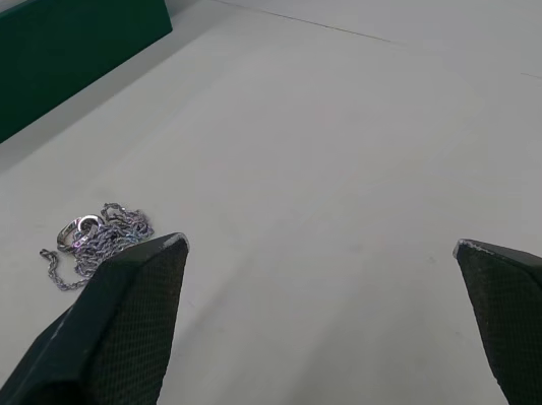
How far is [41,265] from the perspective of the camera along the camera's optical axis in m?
0.174

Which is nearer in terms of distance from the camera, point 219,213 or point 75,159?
point 219,213

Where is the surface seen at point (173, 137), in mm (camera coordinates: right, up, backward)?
(-53, 35, -221)

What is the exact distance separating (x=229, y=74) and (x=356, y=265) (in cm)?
15.3

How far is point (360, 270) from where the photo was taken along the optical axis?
0.508 ft

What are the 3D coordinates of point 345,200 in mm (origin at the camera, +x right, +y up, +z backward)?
(34, 1, -181)

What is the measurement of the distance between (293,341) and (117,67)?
22.3cm

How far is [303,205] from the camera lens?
181mm

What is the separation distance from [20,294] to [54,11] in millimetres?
159

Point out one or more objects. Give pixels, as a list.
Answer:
- chain [94, 242]

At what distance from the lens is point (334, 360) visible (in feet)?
0.434

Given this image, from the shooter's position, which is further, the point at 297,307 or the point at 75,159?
the point at 75,159

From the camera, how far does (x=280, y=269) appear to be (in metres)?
0.160

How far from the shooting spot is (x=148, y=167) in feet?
0.681

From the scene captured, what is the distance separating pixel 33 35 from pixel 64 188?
91 millimetres

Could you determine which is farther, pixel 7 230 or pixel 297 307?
pixel 7 230

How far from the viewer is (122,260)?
0.244ft

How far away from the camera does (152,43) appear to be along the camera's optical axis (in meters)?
0.290
